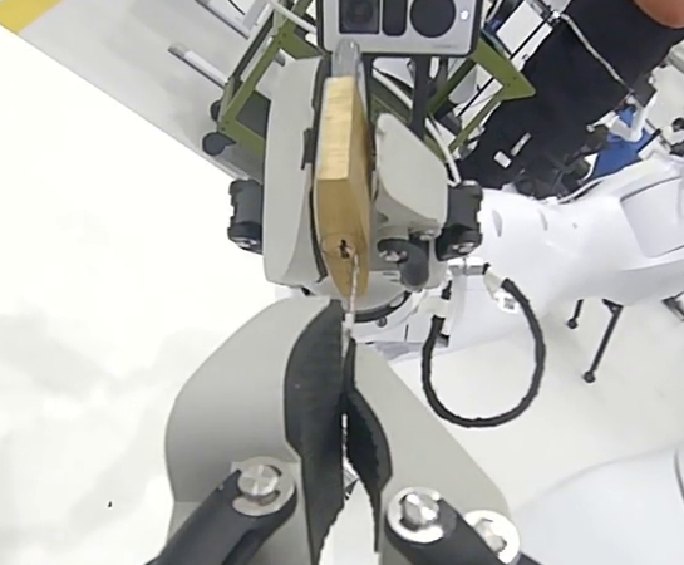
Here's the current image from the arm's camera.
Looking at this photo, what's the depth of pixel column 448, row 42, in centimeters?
24.9 cm
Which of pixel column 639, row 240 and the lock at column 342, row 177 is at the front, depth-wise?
The lock at column 342, row 177
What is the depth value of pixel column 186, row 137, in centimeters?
207.1 cm
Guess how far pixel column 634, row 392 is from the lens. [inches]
136.2 in
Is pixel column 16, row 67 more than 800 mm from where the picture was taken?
Nope
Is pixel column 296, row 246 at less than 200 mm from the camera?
Yep
